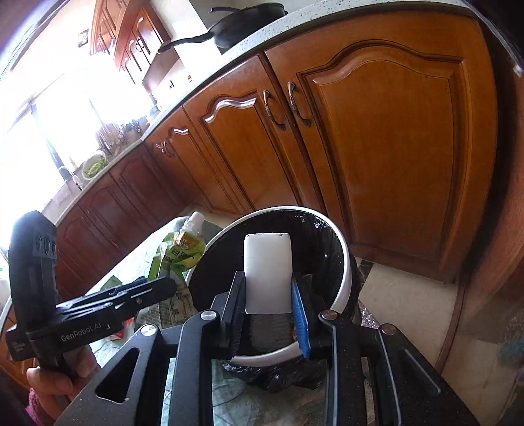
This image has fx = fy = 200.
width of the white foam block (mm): 26
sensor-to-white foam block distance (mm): 112
